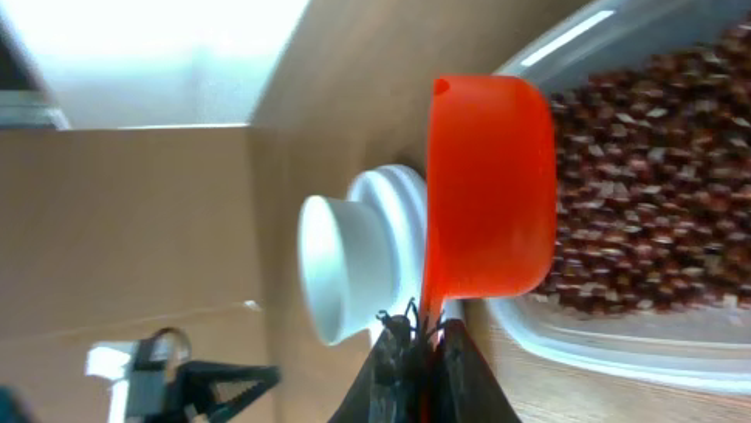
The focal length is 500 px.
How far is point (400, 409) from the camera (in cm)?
6.1
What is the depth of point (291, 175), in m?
0.840
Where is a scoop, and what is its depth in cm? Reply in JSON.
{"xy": [490, 149], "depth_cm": 12.1}
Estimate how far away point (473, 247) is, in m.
0.118
